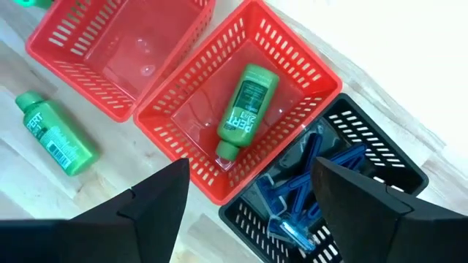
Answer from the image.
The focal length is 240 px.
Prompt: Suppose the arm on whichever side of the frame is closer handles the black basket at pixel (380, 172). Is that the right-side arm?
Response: yes

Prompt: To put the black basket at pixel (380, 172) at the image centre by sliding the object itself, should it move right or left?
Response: left

